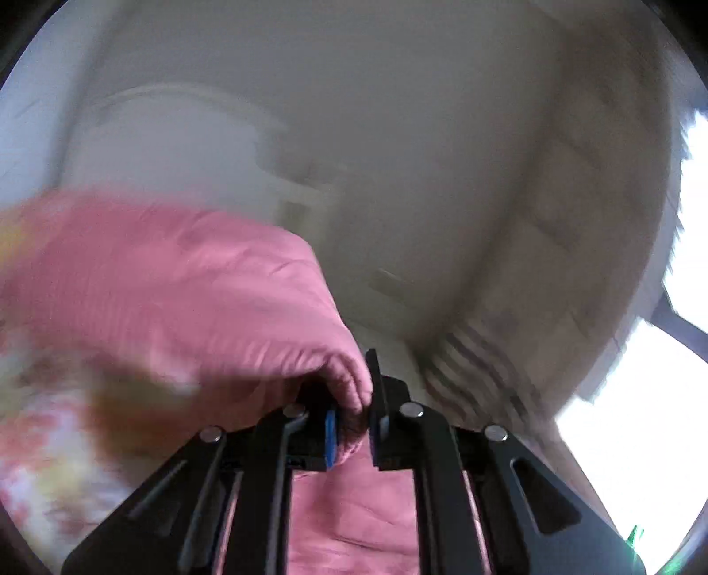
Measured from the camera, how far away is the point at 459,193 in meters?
1.00

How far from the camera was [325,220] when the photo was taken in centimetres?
102.4

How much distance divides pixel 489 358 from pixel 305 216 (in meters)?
0.84

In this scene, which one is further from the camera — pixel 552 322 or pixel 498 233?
pixel 498 233

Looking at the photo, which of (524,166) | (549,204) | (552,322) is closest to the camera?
(552,322)

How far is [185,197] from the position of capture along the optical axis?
3.079ft

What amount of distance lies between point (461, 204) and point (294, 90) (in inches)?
32.25

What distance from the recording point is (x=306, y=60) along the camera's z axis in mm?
807

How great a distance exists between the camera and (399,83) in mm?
853

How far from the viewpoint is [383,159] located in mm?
961

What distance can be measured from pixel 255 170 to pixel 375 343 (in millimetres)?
816

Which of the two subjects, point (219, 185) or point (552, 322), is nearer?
point (552, 322)

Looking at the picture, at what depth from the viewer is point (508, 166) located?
3.055ft

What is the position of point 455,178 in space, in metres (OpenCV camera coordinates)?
(0.419, -0.455, 0.978)

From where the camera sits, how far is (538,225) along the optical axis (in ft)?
2.54

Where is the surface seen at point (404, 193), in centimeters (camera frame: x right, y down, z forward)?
(20.4, -38.0, 100.5)

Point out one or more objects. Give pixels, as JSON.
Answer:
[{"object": "pink quilted garment", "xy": [177, 301]}]

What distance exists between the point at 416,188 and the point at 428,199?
6.5 cm
